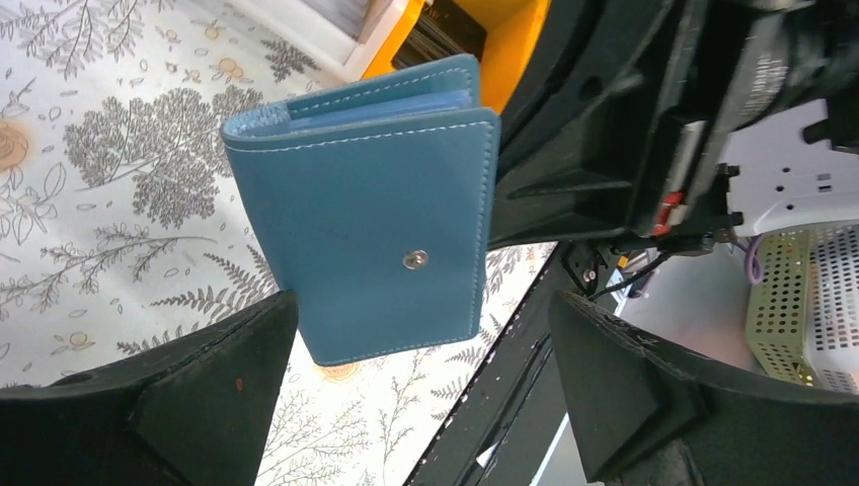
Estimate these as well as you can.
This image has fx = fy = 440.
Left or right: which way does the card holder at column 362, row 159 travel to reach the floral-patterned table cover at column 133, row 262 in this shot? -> left
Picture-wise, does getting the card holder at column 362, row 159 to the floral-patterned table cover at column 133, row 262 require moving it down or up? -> down
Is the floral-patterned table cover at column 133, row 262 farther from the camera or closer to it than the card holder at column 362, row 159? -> farther
